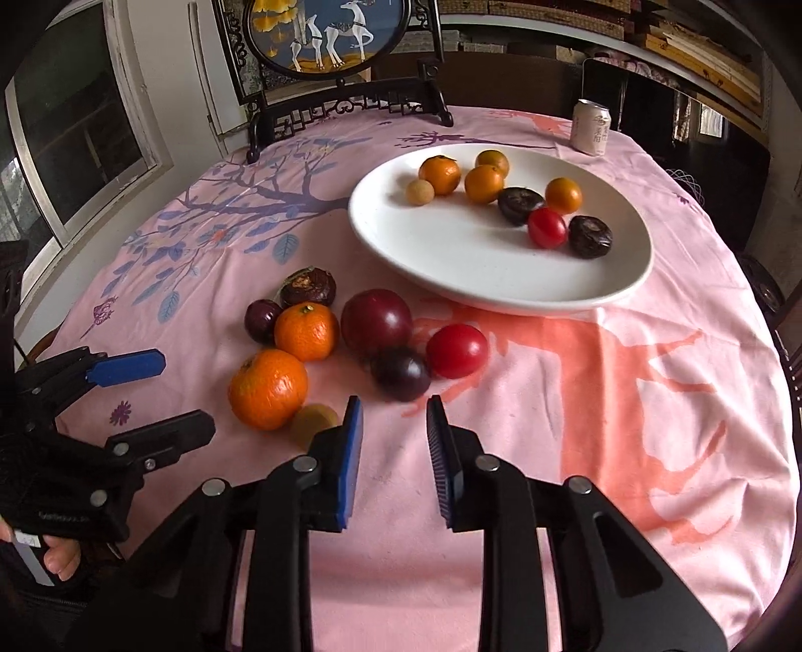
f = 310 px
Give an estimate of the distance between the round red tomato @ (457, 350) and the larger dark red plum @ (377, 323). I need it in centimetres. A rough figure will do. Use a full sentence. A string stretched from the round red tomato @ (457, 350) to the larger dark red plum @ (377, 323) would measure 4 cm.
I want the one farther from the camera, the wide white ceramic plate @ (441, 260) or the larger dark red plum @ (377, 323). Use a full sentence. From the camera's viewpoint, the farther of the wide white ceramic plate @ (441, 260) and the larger dark red plum @ (377, 323) is the wide white ceramic plate.
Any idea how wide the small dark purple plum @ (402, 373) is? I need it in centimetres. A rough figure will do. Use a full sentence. The physical width of the small dark purple plum @ (402, 373) comes out to 3 cm.
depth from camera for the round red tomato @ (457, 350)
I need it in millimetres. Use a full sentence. The distance between the lens and the round red tomato @ (457, 350) is 152 mm.
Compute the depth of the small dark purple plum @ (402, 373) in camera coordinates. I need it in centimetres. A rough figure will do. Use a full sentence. In this image, the depth of the small dark purple plum @ (402, 373) is roughly 14 cm.
